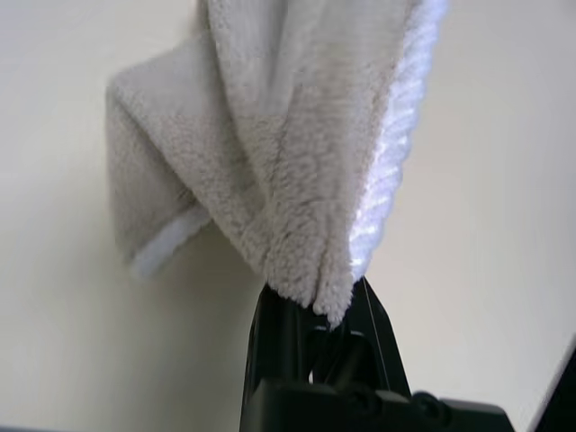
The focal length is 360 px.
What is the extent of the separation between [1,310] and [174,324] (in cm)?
7.8

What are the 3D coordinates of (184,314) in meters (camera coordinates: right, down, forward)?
(-0.052, 0.048, 0.178)

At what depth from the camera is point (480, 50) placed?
0.787 ft

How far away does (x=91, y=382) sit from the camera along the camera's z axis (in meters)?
0.168

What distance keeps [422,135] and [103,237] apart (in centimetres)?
19.2

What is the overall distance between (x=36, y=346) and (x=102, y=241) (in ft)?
0.183

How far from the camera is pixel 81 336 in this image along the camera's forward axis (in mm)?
168

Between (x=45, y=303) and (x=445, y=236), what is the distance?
21.8cm

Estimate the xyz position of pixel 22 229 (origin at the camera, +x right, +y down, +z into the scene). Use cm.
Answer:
(-12.6, 0.5, 16.7)

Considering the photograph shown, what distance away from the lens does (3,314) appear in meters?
0.163

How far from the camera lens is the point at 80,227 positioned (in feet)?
0.563

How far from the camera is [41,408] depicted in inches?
6.42

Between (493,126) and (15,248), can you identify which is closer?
(15,248)

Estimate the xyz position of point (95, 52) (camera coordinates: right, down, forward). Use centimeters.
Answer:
(-9.7, -8.3, 17.8)

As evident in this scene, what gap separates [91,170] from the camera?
17.4 centimetres

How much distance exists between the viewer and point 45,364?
0.541ft

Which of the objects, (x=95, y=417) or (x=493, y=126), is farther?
(x=493, y=126)

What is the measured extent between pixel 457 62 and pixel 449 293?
0.497 ft

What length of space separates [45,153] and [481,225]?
0.246 metres

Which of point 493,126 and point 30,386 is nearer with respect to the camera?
point 30,386

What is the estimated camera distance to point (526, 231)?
0.735 ft
